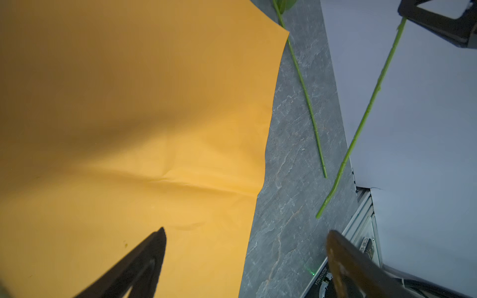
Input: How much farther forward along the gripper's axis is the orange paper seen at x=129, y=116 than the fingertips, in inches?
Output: ~4.1 in
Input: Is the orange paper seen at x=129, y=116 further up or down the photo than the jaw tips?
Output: up
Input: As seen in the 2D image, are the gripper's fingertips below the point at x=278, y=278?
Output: no
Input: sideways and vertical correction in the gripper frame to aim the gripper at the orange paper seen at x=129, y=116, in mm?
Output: left 110 mm and up 38 mm
